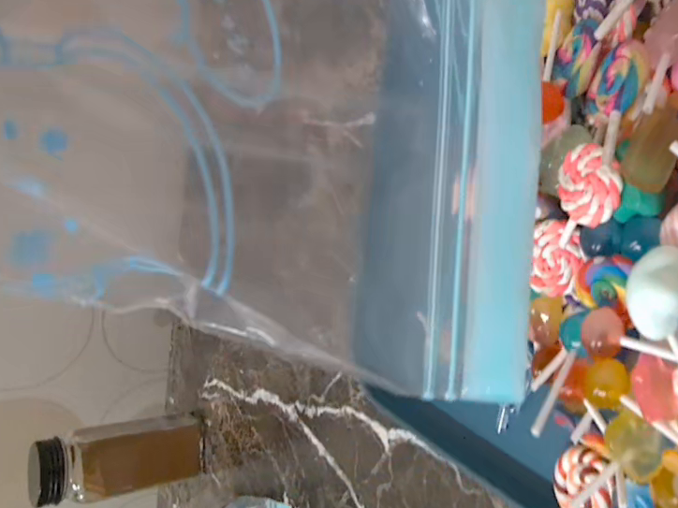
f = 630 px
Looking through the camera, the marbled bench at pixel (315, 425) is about 16 inches away.
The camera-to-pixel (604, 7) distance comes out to 8 inches.
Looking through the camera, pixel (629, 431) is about 7 inches away.
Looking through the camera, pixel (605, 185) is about 7 inches away.
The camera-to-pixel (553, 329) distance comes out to 9 inches.
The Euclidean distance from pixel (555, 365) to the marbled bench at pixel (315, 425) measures 9 inches.
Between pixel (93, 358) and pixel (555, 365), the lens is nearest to pixel (555, 365).
